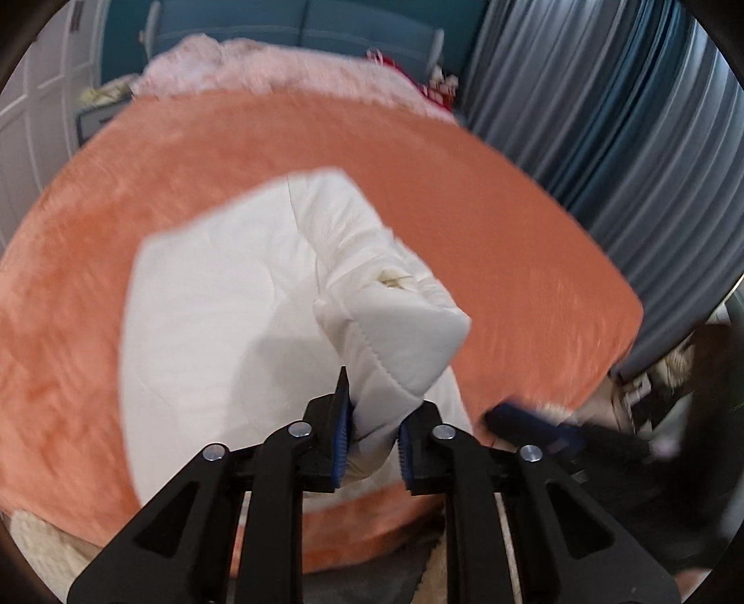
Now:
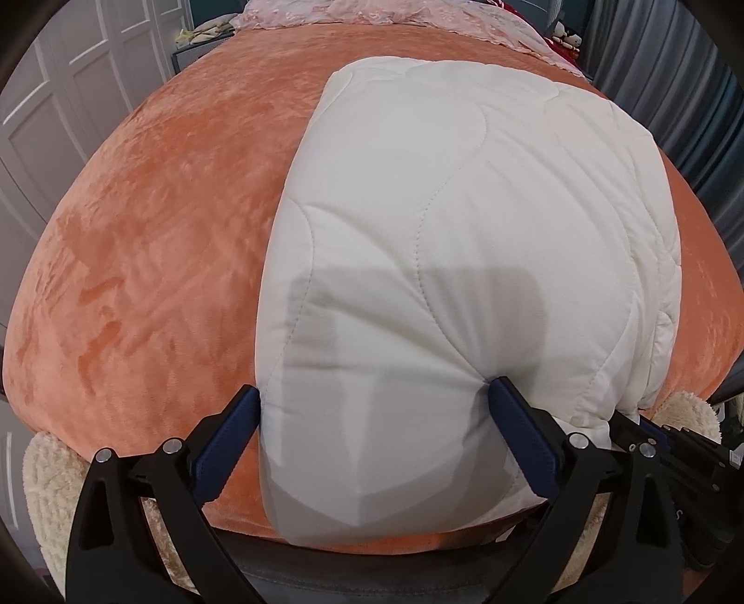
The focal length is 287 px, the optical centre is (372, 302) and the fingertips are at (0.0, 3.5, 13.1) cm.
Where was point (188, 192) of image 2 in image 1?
[92, 305]
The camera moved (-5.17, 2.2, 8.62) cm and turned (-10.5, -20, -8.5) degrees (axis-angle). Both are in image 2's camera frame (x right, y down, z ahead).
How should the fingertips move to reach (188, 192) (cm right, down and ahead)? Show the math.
Match in image 1: (92, 305)
Lens distortion: too large to triangulate
Depth by eye ≈ 23.4 cm
Right of the camera ≈ -18.9 cm
Down from the camera ≈ -11.3 cm
Offset = (right, down, depth) − fingertips = (-18.9, -11.3, 23.4) − (0.0, 3.5, 13.1) = (-18.9, -14.8, 10.3) cm
Between the fingers? no
